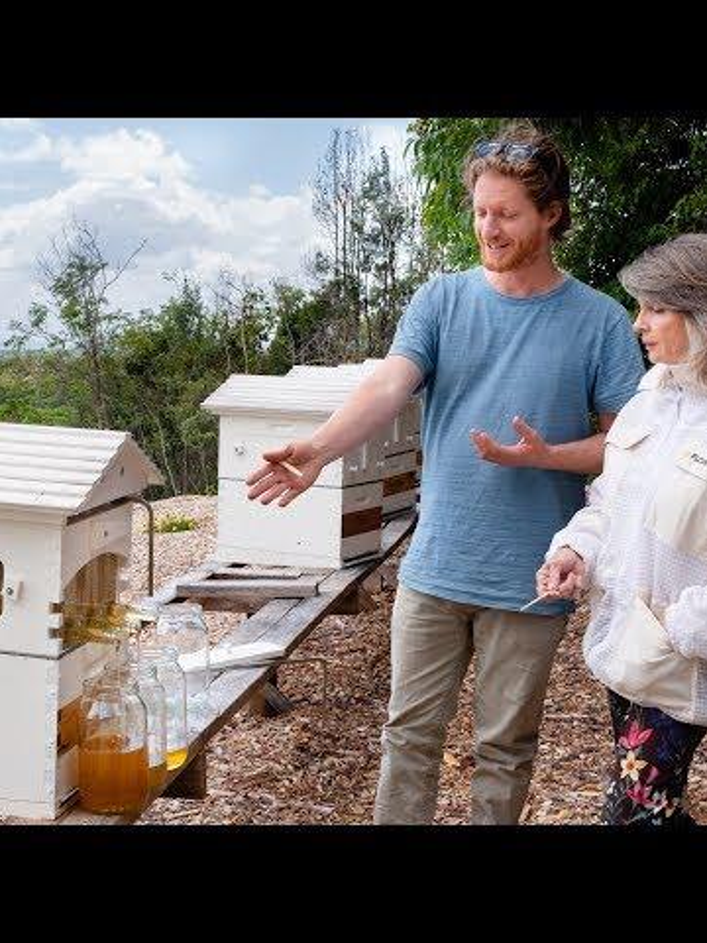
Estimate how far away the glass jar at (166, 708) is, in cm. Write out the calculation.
Edge pixels: (157, 645), (173, 771)
Physical size ≈ 27.3 cm
Size in the image = sqrt((173 - 157)^2 + (771 - 645)^2) = 127 px
Focal length ≈ 1390 px
Distance from the camera = focal length * physical size / size in the image = 1390 * 27.3 / 127 = 298.8 cm
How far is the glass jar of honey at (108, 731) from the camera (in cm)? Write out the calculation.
Edge pixels: (113, 668), (112, 816)
Physical size ≈ 27.7 cm
Size in the image = sqrt((113 - 112)^2 + (816 - 668)^2) = 148 px
Distance from the camera = focal length * physical size / size in the image = 1390 * 27.7 / 148 = 260.2 cm
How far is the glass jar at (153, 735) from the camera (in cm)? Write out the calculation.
Edge pixels: (146, 655), (161, 786)
Physical size ≈ 26.3 cm
Size in the image = sqrt((161 - 146)^2 + (786 - 655)^2) = 132 px
Distance from the camera = focal length * physical size / size in the image = 1390 * 26.3 / 132 = 276.9 cm
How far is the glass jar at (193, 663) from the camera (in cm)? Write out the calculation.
Edge pixels: (180, 603), (192, 721)
Physical size ≈ 32.0 cm
Size in the image = sqrt((192 - 180)^2 + (721 - 603)^2) = 119 px
Distance from the camera = focal length * physical size / size in the image = 1390 * 32.0 / 119 = 373.8 cm
